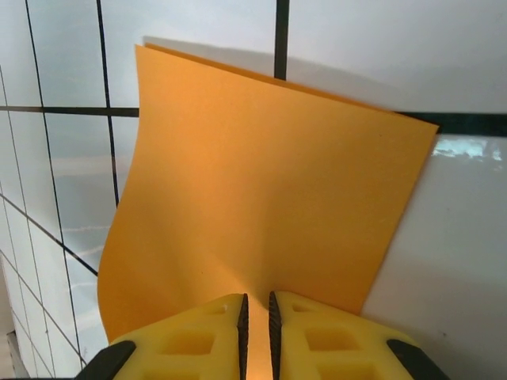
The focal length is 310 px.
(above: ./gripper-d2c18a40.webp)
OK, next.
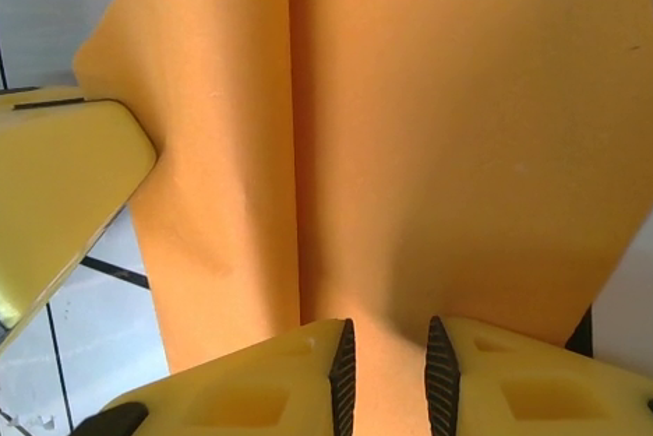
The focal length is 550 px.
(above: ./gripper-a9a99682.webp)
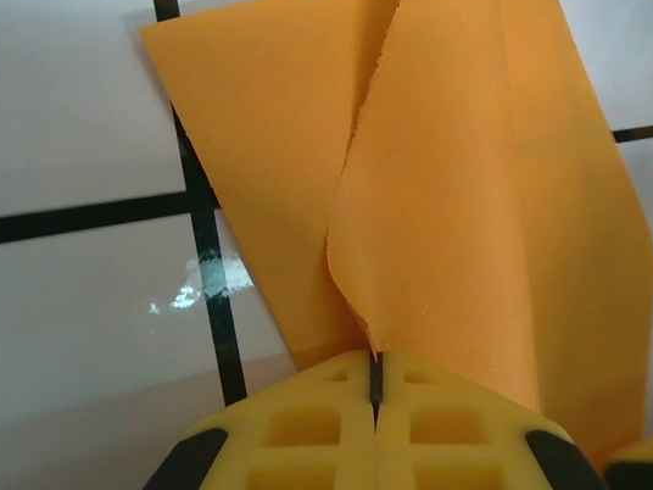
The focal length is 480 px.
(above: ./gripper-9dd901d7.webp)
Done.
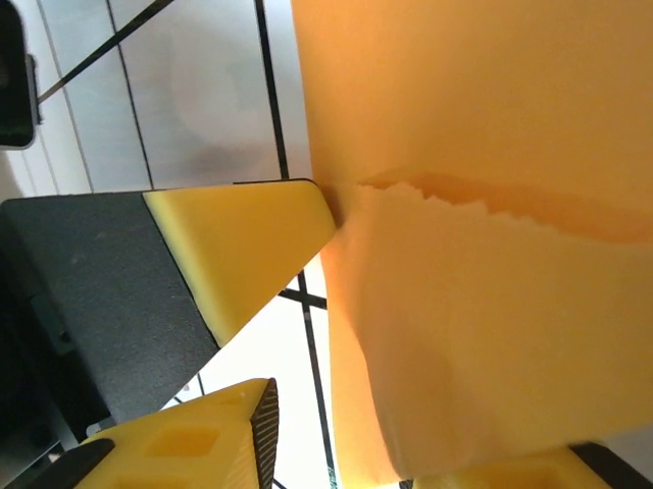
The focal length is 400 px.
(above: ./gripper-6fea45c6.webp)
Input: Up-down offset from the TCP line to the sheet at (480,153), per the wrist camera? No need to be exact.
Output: Just 2 inches up.
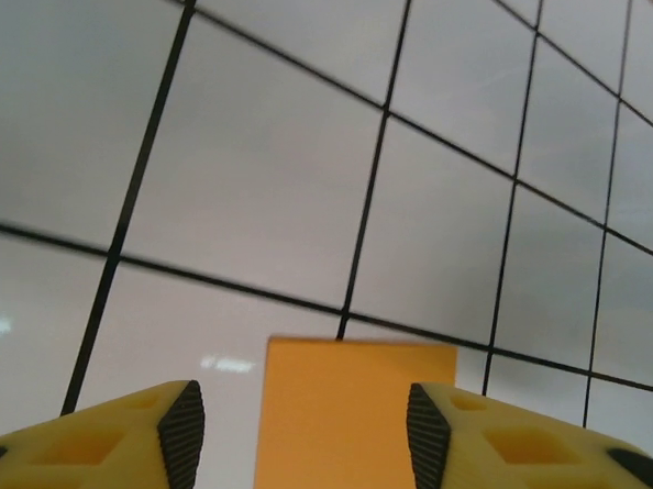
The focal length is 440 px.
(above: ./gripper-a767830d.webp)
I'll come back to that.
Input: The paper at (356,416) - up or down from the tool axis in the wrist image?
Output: Down, in the camera frame.
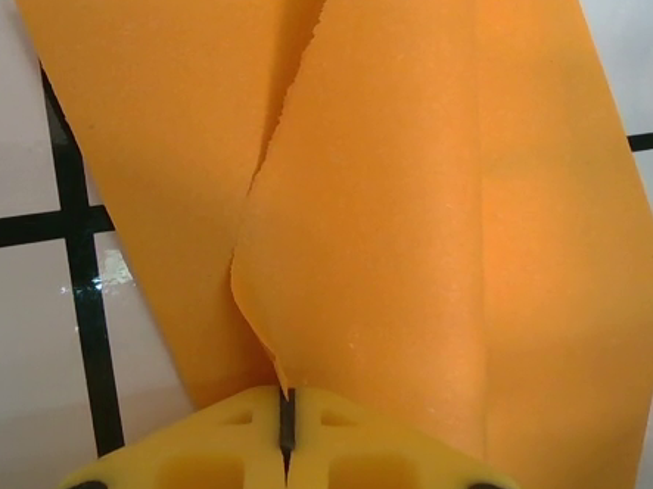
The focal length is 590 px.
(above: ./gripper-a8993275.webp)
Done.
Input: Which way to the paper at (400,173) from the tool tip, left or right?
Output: Pretty sure it's right.
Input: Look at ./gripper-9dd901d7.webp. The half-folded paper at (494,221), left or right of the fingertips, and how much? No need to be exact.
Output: Close to 1 inch right.
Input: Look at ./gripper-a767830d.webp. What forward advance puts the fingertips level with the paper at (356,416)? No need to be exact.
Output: Approx. 3 inches.
